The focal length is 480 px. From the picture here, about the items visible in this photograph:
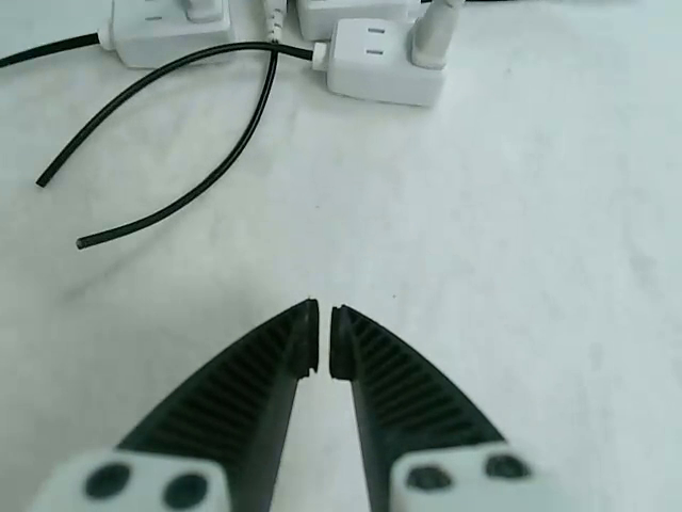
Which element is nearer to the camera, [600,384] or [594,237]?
[600,384]

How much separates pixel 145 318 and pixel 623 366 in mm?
185

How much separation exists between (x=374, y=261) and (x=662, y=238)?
124mm

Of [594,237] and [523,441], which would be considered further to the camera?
[594,237]

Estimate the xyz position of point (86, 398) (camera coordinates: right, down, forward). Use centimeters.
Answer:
(-9.0, 5.4, 17.6)

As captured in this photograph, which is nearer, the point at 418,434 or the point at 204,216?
the point at 418,434

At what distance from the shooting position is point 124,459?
0.079 meters

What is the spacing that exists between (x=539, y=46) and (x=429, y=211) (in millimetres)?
113

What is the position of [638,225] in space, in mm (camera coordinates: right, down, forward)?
(131, -11, 210)

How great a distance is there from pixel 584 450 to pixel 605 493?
0.048ft

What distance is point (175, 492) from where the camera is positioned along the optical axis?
2.94 inches

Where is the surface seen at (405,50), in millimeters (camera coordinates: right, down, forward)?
(33, -94, 229)

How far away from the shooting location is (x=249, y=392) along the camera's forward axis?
0.102 metres

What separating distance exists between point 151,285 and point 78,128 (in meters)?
0.090

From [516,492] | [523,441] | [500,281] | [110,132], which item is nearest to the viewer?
[516,492]

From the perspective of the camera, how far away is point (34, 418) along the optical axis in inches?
6.79

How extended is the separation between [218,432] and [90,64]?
21.9 cm

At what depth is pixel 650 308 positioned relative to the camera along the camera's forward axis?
195mm

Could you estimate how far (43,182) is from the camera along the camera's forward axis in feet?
0.691

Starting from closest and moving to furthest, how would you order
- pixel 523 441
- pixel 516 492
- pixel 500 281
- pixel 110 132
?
pixel 516 492 < pixel 523 441 < pixel 500 281 < pixel 110 132

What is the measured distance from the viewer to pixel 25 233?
20.2cm

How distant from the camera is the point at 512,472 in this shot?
0.254ft

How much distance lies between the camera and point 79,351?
18.3 cm
